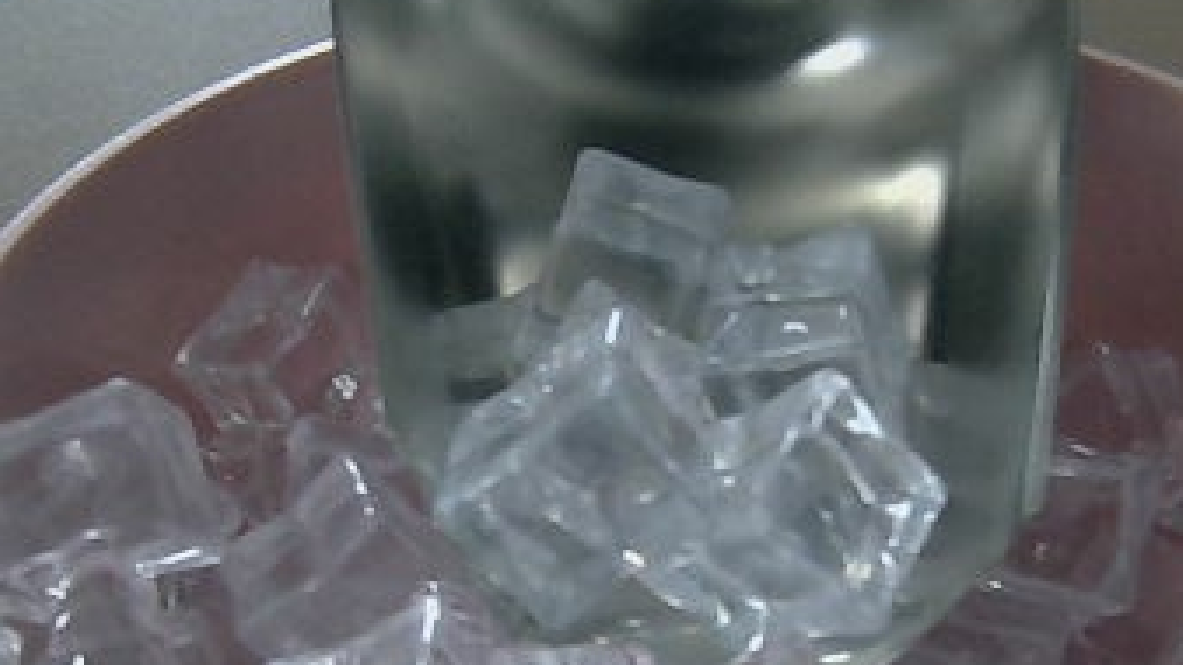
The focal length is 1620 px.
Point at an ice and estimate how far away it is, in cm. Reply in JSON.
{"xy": [103, 467], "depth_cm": 20.6}
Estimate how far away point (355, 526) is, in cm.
21.8
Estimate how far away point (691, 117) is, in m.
0.231
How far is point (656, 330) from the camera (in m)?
0.212
